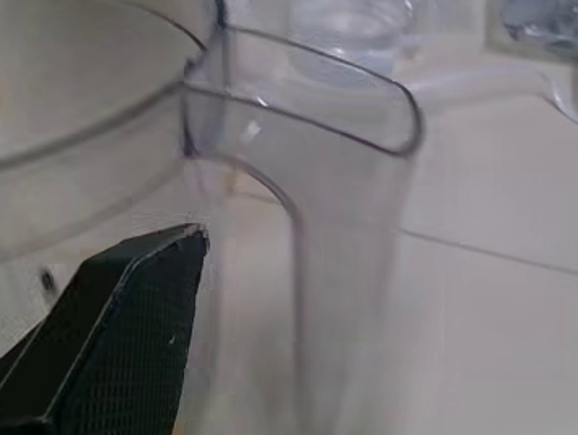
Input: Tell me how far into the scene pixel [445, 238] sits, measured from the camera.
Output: Approximately 34.2 centimeters.
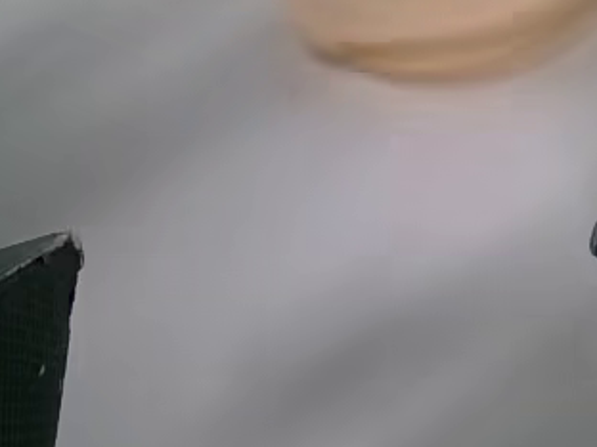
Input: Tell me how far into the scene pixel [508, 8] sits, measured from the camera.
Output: Approximately 27.1 centimeters.
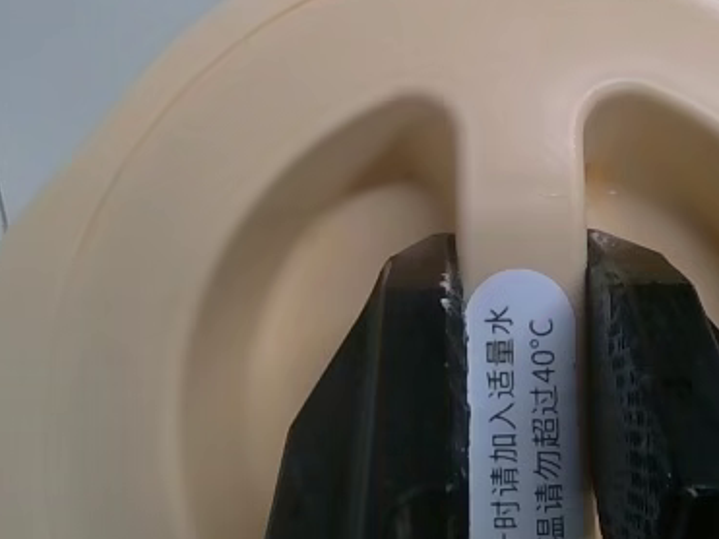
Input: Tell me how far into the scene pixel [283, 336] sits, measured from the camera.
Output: Approximately 11.2 centimeters.
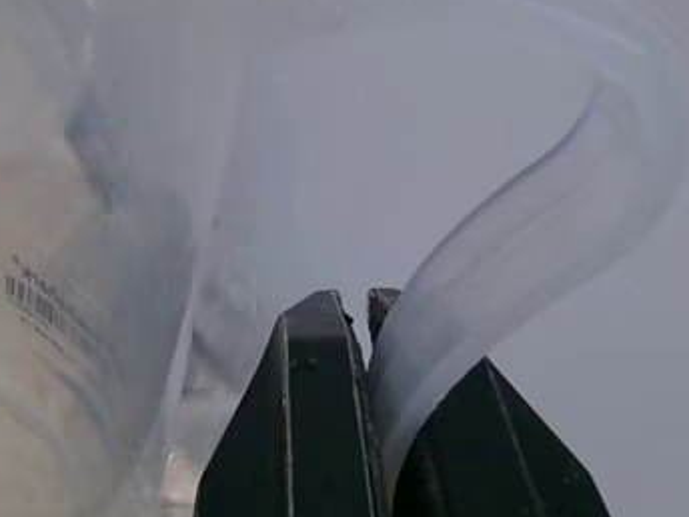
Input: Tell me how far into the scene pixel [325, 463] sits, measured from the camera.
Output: Approximately 6.5 centimeters.
